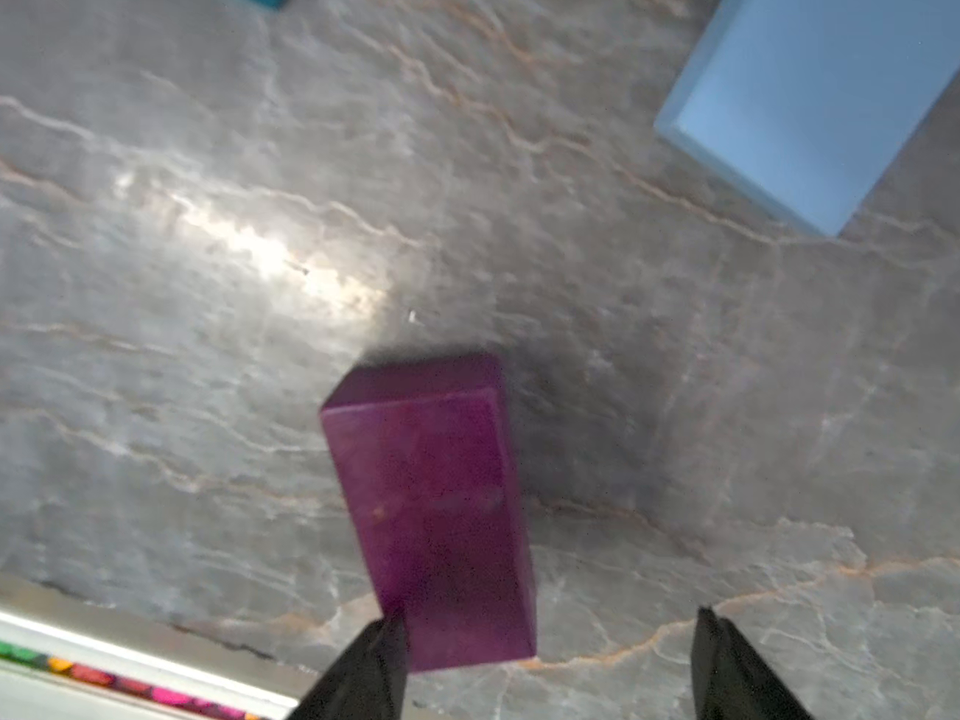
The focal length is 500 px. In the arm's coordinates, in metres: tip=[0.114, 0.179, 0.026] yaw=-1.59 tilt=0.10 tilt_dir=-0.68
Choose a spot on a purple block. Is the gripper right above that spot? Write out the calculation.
Purple block: at (415, 421)
Spot straight below the gripper: (543, 633)
Error right in the picture ≈ -0.021 m
Error up in the picture ≈ 0.046 m
Picture right, in the arm's axes = (cos(yaw), sin(yaw)) = (cos(-1.59), sin(-1.59)) = (-0.019, -1.000)
Picture up, in the arm's axes = (-sin(yaw), cos(yaw)) = (1.000, -0.019)
Move = error right × picture right + error up × picture up = -0.021 × (-0.019, -1.000) + 0.046 × (1.000, -0.019) = (0.046, 0.020) m
New position = tip + move = (0.114, 0.179) + (0.046, 0.020) = (0.160, 0.199) m
Length of the move = √(0.046² + 0.020²) = 0.050 m
Lined up (within 0.02 m)? 0.050 ≥ 0.02, so no
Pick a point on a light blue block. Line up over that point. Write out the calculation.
Light blue block: at (838, 40)
Spot straight below the gripper: (543, 633)
Error right in the picture ≈ 0.037 m
Error up in the picture ≈ 0.096 m
Picture right, in the arm's axes = (cos(yaw), sin(yaw)) = (cos(-1.59), sin(-1.59)) = (-0.019, -1.000)
Picture up, in the arm's axes = (-sin(yaw), cos(yaw)) = (1.000, -0.019)
Move = error right × picture right + error up × picture up = 0.037 × (-0.019, -1.000) + 0.096 × (1.000, -0.019) = (0.095, -0.039) m
New position = tip + move = (0.114, 0.179) + (0.095, -0.039) = (0.209, 0.140) m
Length of the move = √(0.095² + (-0.039)²) = 0.103 m
Already lined up (within 0.02 m)? 0.103 ≥ 0.02, so no
